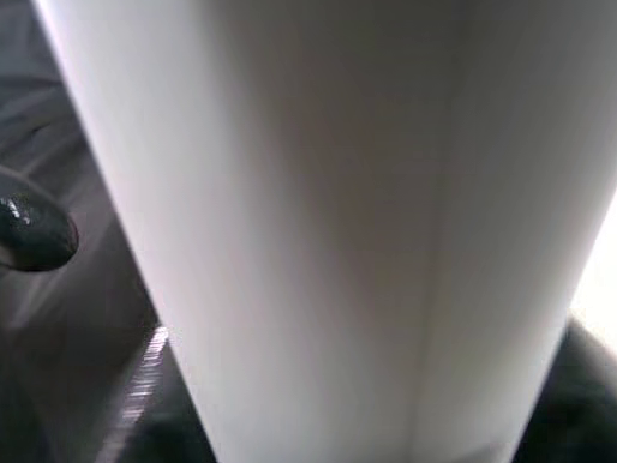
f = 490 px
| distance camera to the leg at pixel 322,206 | 0.044 m. |
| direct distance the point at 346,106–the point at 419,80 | 0.006 m. |
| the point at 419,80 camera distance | 0.038 m. |
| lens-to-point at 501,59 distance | 0.037 m. |
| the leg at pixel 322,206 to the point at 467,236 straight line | 0.014 m. |
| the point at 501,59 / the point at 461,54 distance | 0.003 m. |
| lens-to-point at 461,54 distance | 0.037 m. |
